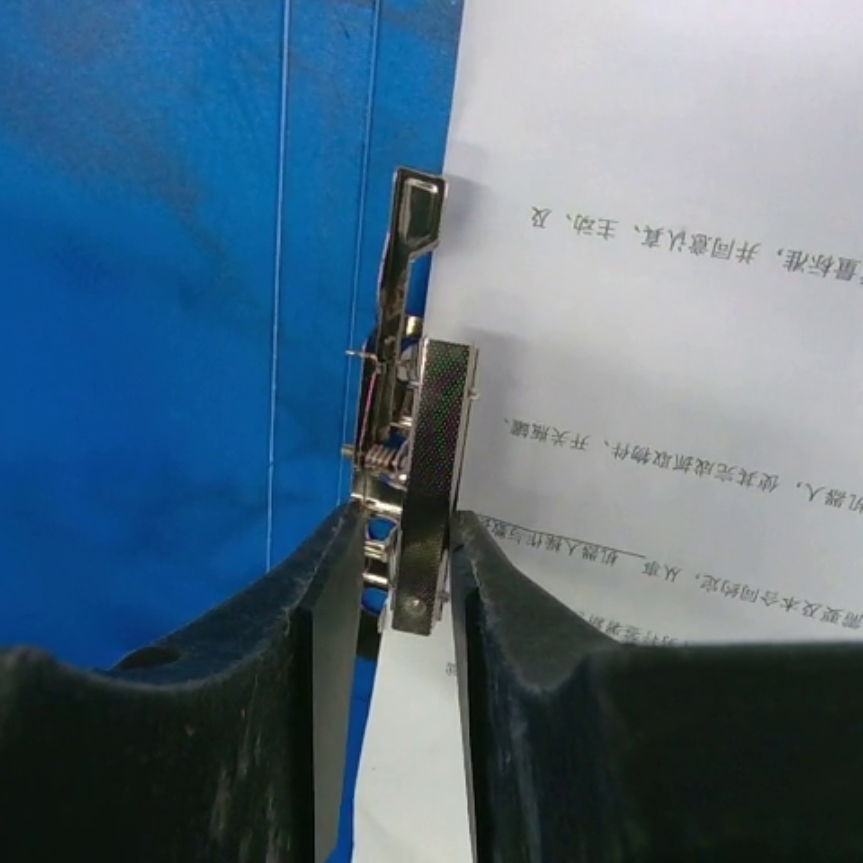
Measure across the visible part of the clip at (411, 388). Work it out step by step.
Physical size ≈ 9.4 cm
Edges: (394, 628), (428, 174)
Size in the image = √((428 − 394)² + (628 − 174)²) = 455 px
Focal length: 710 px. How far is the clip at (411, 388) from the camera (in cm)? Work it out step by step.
Depth = focal length × physical size ÷ size in the image = 710 × 9.4 ÷ 455 = 14.7 cm
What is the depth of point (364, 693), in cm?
20.3
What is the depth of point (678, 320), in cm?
13.6
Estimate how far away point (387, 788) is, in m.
0.21
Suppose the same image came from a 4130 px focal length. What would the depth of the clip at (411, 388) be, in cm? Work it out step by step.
Depth = focal length × physical size ÷ size in the image = 4130 × 9.4 ÷ 455 = 85.3 cm
